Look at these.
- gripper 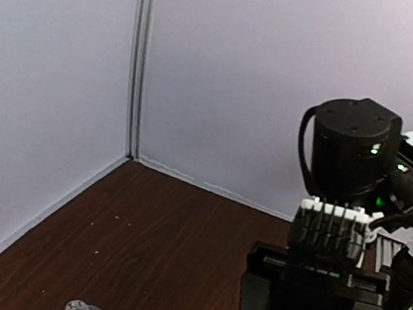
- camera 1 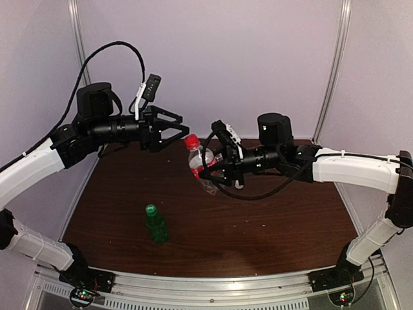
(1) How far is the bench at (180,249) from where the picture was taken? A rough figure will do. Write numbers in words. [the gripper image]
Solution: six hundred fifty-nine millimetres
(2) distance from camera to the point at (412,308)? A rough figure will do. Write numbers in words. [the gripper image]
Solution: five hundred forty-four millimetres
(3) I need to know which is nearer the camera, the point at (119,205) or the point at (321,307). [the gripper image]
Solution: the point at (321,307)
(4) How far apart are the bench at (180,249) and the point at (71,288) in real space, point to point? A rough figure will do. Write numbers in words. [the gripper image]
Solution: two hundred thirty-four millimetres
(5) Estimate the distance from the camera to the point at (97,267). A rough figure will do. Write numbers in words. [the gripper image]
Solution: five hundred eighty-three millimetres
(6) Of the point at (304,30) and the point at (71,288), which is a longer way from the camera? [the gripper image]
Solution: the point at (304,30)
